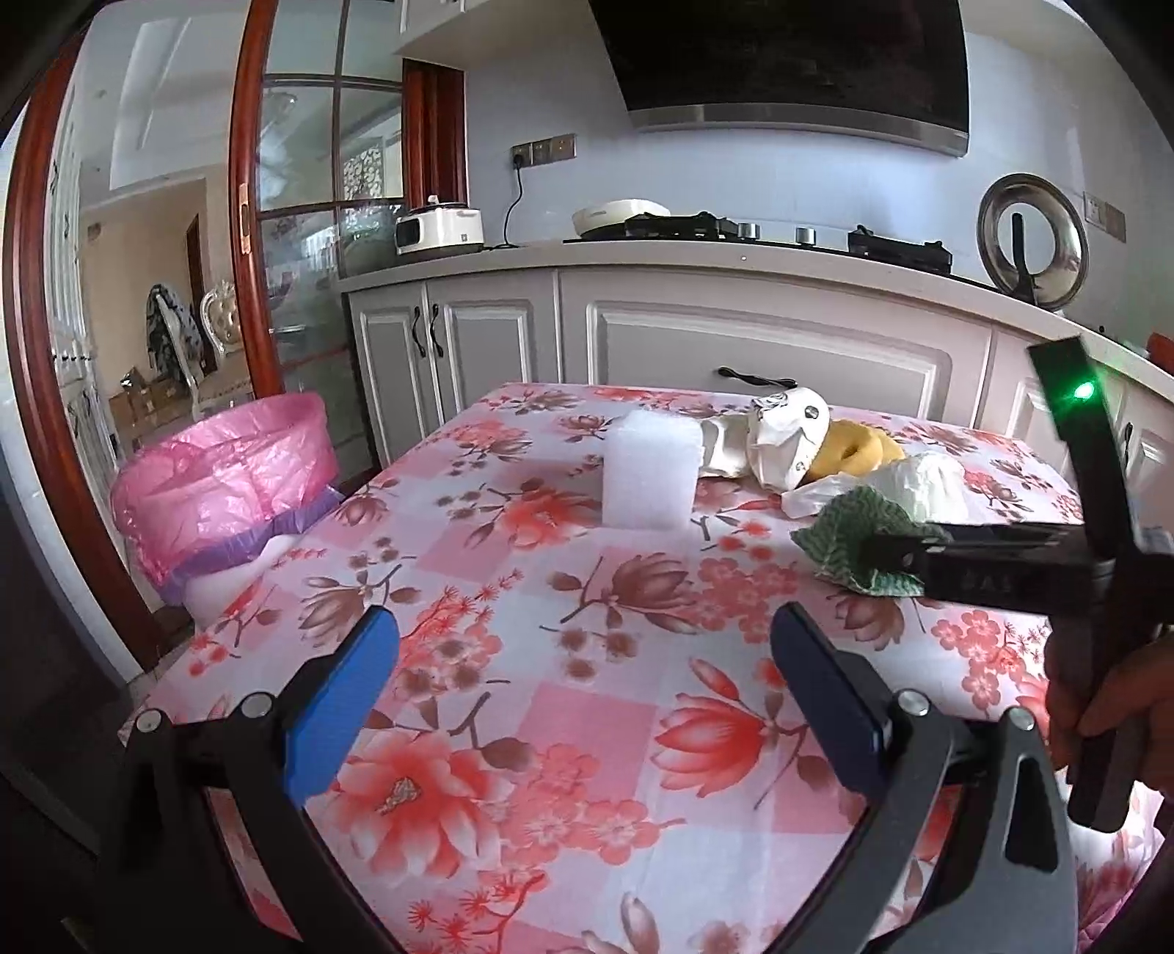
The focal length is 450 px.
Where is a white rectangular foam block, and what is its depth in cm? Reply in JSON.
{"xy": [650, 448], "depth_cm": 27.6}
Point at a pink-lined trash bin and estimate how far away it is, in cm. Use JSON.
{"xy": [205, 505], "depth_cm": 24.7}
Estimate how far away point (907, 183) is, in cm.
72.3
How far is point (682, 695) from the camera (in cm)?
18.9
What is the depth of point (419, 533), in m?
0.313
